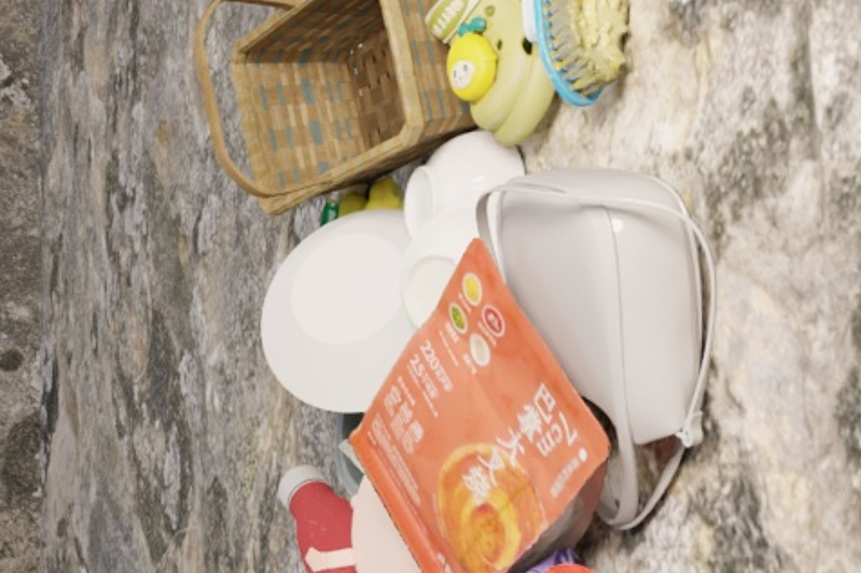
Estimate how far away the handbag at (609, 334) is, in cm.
99.4
